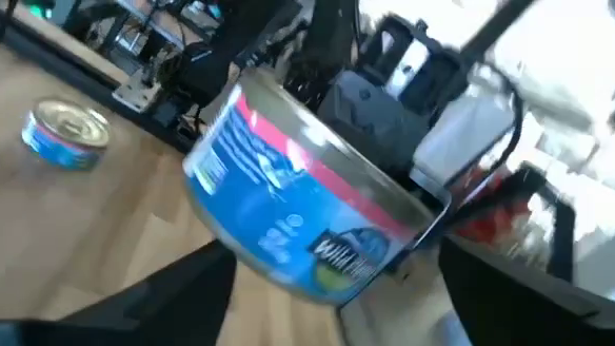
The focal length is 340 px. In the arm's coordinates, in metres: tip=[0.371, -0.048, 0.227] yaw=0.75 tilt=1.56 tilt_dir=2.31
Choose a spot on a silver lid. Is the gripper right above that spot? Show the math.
Silver lid: pixel (73, 121)
Going straight down, the gripper lands: below the image
Offset right in the image ≈ -0.224 m
Offset up in the image ≈ 0.303 m
Image right, in the arm's axes = (cos(yaw), sin(yaw)) = (cos(0.75), sin(0.75)) = (0.732, 0.682)
Image up, in the arm's axes = (-sin(yaw), cos(yaw)) = (-0.682, 0.732)
Move = offset right * image right + offset up * image up = -0.224 * (0.732, 0.682) + 0.303 * (-0.682, 0.732) = (-0.371, 0.069) m
New position = tip + move = (0.371, -0.048) + (-0.371, 0.069) = (0.000, 0.021) m
Length of the move = sqrt((-0.371)^2 + 0.069^2) = 0.377 m
Lined up (within 0.02 m)? 0.377 >= 0.02, so no
